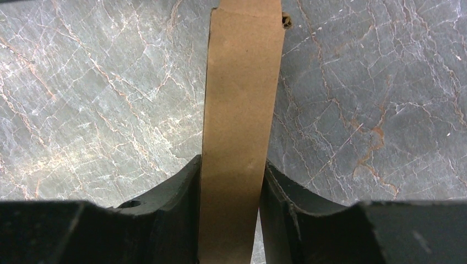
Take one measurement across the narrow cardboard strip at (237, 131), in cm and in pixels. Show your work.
Actual size ≈ 2.7 cm
Edge pixels: (204, 128), (268, 134)
Apparent size = √((268 − 204)² + (134 − 128)²) = 64 px
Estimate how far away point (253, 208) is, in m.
0.11
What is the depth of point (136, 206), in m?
0.07
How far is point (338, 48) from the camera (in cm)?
15.2
